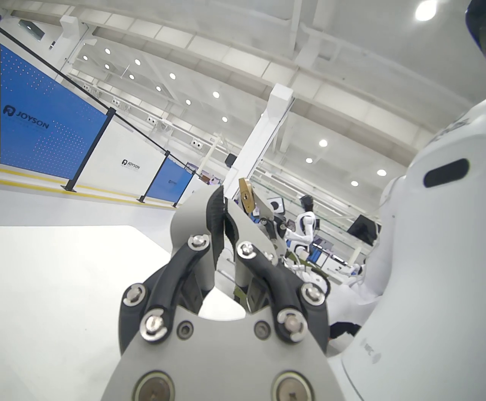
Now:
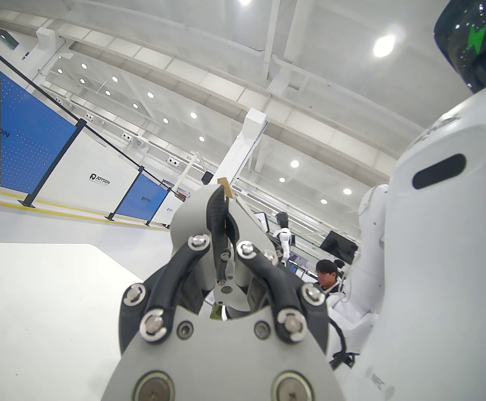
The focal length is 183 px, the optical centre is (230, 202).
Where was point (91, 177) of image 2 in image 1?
[123, 163]
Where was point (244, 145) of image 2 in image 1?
[268, 124]
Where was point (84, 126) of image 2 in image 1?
[114, 114]
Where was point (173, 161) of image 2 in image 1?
[196, 144]
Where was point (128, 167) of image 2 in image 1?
[155, 151]
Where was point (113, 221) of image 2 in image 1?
[144, 203]
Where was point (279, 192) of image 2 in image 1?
[306, 174]
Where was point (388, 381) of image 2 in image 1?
[378, 349]
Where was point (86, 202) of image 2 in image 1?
[120, 186]
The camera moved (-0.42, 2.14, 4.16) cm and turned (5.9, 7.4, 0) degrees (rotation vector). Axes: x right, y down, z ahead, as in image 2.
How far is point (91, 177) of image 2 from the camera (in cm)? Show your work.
In image 1: (123, 163)
Lens distortion: small
With the camera's turn undone = (123, 163) rotated by (-5.9, -7.4, 0) degrees = (91, 180)
Shift in y = 180 - 177 = 3 px, too small to triangulate
Estimated depth ≈ 253.6 cm
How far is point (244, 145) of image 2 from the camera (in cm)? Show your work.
In image 1: (268, 124)
Lens distortion: small
With the camera's turn undone = (268, 124) rotated by (-5.9, -7.4, 0) degrees = (243, 147)
Shift in y = 147 - 145 = 2 px, too small to triangulate
Estimated depth ≈ 383.8 cm
